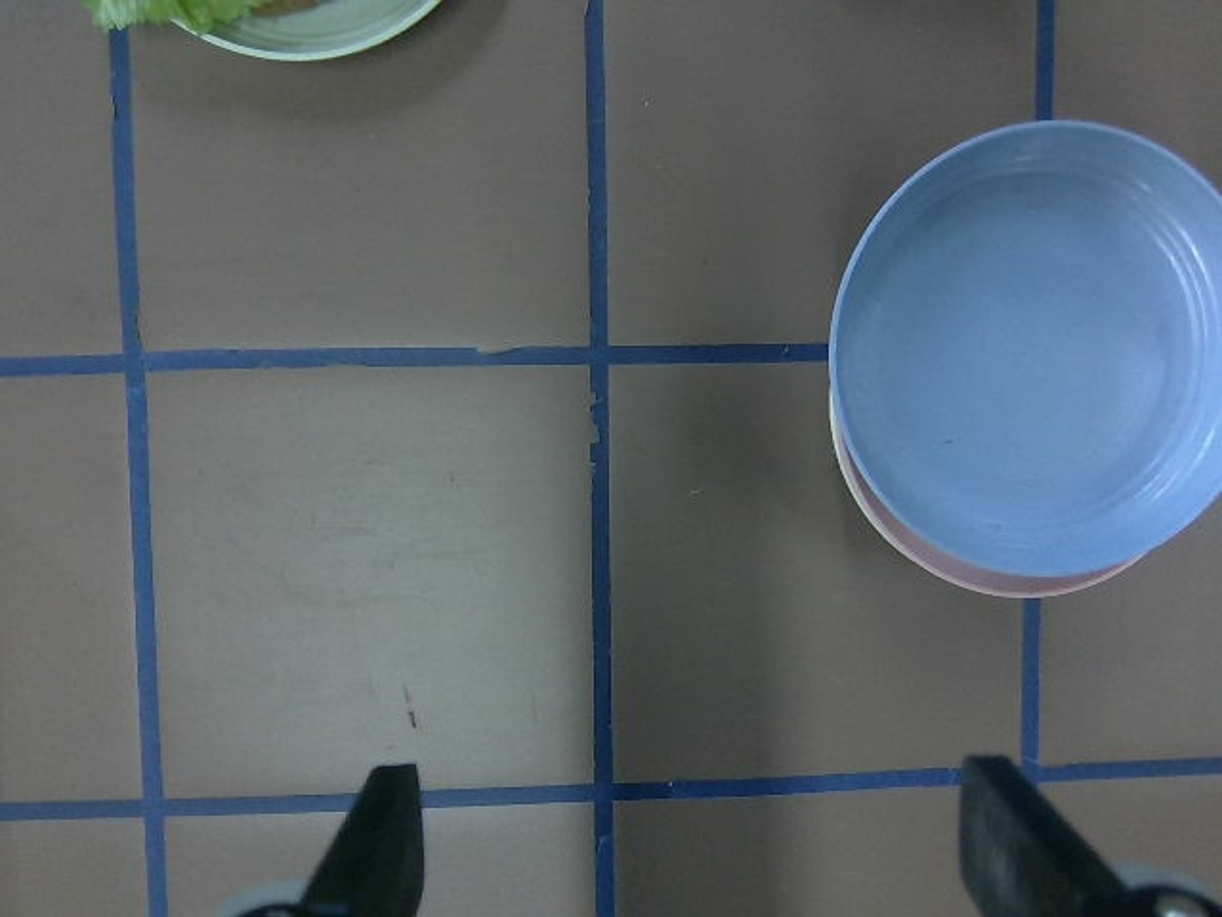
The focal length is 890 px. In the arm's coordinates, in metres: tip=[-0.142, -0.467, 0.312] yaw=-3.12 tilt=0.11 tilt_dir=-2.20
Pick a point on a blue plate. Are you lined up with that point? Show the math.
Blue plate: pixel (1028, 316)
Going straight down, the gripper lands at: (604, 554)
Error right in the image ≈ 0.224 m
Error up in the image ≈ 0.122 m
Image right, in the arm's axes = (cos(yaw), sin(yaw)) = (cos(-3.12), sin(-3.12)) = (-1.000, -0.022)
Image up, in the arm's axes = (-sin(yaw), cos(yaw)) = (0.022, -1.000)
Move = error right × image right + error up × image up = 0.224 × (-1.000, -0.022) + 0.122 × (0.022, -1.000) = (-0.221, -0.127) m
Target = tip + move = (-0.142, -0.467) + (-0.221, -0.127) = (-0.363, -0.594) m
Distance to move = √((-0.221)² + (-0.127)²) = 0.255 m
Lined up (within 0.02 m)? 0.255 ≥ 0.02, so no
